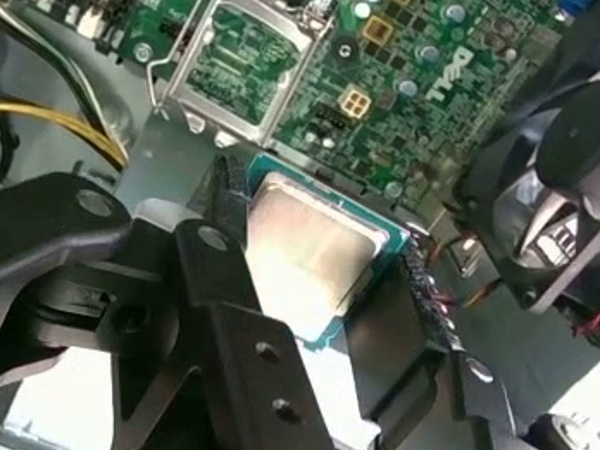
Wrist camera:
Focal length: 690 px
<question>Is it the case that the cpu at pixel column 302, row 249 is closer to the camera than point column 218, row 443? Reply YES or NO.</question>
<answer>NO</answer>
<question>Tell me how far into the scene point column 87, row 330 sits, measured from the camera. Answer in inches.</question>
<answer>4.1</answer>
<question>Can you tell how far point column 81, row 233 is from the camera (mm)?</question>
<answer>99</answer>
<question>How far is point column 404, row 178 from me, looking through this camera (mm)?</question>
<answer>335</answer>
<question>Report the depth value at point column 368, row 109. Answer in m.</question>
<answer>0.317</answer>
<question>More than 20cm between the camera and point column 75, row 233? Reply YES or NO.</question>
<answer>NO</answer>
